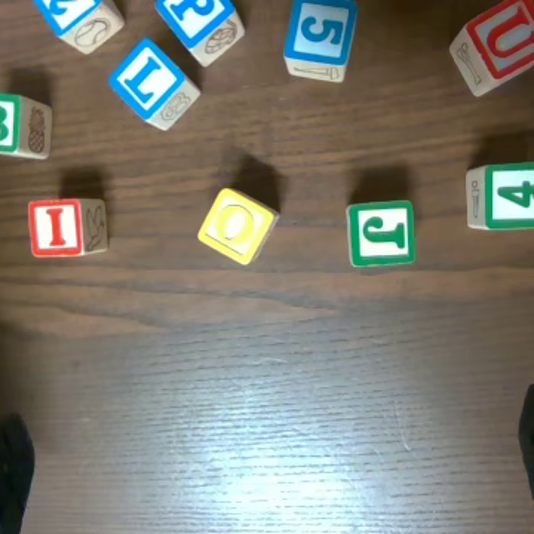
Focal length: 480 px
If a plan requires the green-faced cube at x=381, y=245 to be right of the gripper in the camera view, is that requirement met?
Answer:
yes
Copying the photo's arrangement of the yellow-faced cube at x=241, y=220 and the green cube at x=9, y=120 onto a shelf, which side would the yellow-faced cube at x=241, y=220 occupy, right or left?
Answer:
right
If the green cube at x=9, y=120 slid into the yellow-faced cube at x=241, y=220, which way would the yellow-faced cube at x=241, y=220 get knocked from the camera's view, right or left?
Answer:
right
